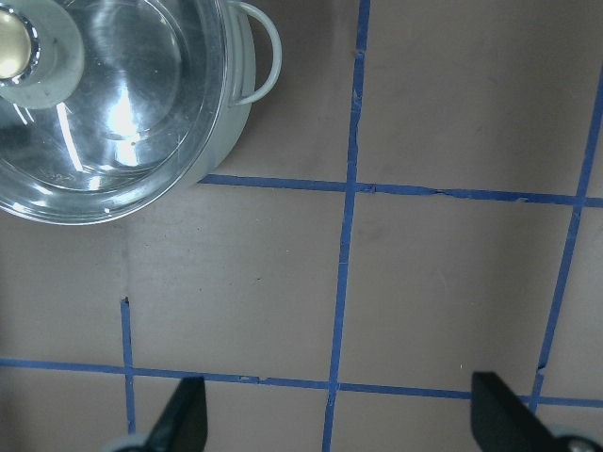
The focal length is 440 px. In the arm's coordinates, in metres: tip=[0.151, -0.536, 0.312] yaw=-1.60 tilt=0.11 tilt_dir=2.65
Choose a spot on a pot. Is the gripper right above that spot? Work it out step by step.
Pot: at (128, 96)
Spot straight below the gripper: (330, 225)
Error right in the picture ≈ -0.179 m
Error up in the picture ≈ 0.129 m
Picture right, in the arm's axes = (cos(yaw), sin(yaw)) = (cos(-1.60), sin(-1.60)) = (-0.029, -1.000)
Picture up, in the arm's axes = (-sin(yaw), cos(yaw)) = (1.000, -0.029)
Move = error right × picture right + error up × picture up = -0.179 × (-0.029, -1.000) + 0.129 × (1.000, -0.029) = (0.134, 0.175) m
Goal = tip + move = (0.151, -0.536) + (0.134, 0.175) = (0.285, -0.361) m
Length of the move = √(0.134² + 0.175²) = 0.220 m
Lined up (within 0.02 m)? 0.220 ≥ 0.02, so no
